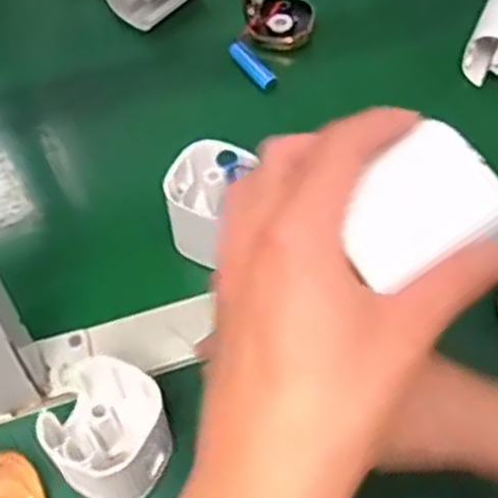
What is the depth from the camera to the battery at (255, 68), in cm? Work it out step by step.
Opposite edges: (231, 43), (272, 87)
Real span across the line of sight ≈ 4.6 cm
Span in pixels = √((272 - 231)² + (87 - 43)²) = 60 px
Focal length ≈ 800 px
Distance = focal length · real span / span in pixels = 800 · 4.6 / 60 = 61.3 cm
